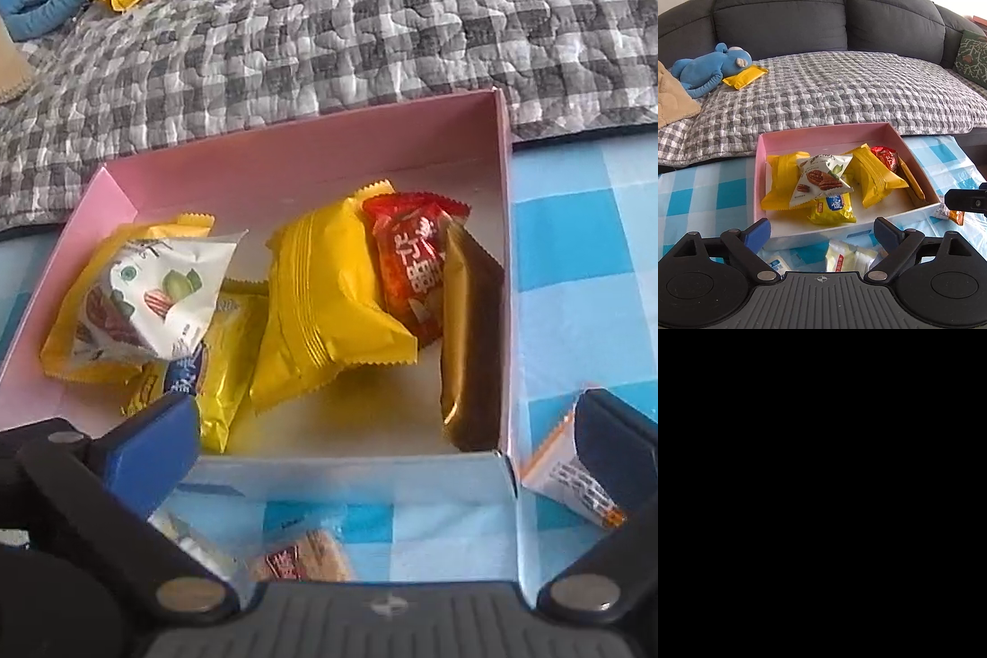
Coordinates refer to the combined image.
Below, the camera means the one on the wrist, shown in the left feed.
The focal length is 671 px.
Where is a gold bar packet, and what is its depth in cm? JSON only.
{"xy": [469, 335], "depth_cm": 24.8}
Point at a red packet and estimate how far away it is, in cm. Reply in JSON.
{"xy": [411, 263], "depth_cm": 28.3}
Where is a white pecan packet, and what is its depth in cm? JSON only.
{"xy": [160, 299], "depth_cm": 27.4}
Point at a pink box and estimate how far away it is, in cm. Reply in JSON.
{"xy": [303, 160], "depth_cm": 37.8}
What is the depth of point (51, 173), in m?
0.44
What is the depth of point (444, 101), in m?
0.34
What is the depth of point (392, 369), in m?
0.29
